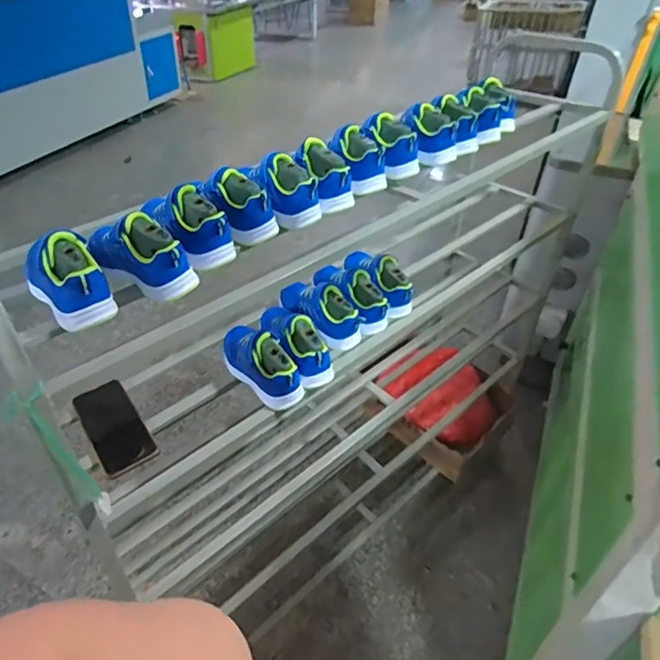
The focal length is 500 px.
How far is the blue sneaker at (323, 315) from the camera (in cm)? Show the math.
Edge pixels: (293, 283), (360, 342)
True size across the view ≈ 15.1 cm
Size in pixels = sqrt((360 - 293)^2 + (342 - 283)^2) = 89 px
Distance from the camera = focal length * true size / size in pixels = 500 * 15.1 / 89 = 84.8 cm
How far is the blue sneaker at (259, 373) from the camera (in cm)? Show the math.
Edge pixels: (228, 331), (298, 402)
True size across the view ≈ 15.3 cm
Size in pixels = sqrt((298 - 228)^2 + (402 - 331)^2) = 100 px
Distance from the camera = focal length * true size / size in pixels = 500 * 15.3 / 100 = 76.5 cm
